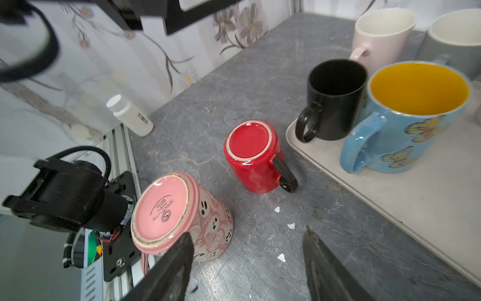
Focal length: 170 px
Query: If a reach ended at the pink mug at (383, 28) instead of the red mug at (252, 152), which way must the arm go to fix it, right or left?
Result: left
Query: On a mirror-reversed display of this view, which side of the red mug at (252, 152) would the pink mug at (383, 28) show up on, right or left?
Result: left
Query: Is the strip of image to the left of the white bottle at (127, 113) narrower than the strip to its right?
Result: yes
